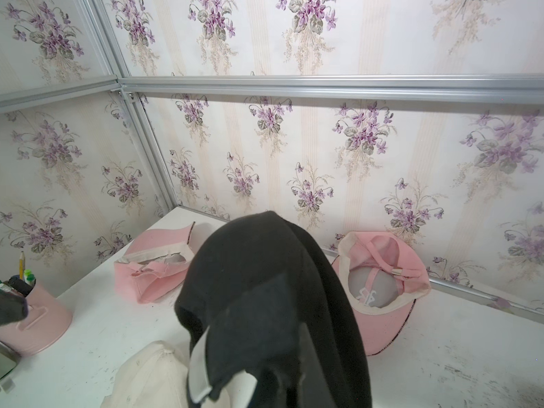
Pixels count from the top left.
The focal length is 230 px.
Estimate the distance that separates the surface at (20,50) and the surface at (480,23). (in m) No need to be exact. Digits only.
0.85

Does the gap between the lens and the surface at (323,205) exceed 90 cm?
no

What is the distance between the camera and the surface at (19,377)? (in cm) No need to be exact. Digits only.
46

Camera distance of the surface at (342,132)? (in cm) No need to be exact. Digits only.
48

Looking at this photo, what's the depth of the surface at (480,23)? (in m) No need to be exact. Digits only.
0.30

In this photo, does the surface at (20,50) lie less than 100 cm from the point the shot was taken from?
yes

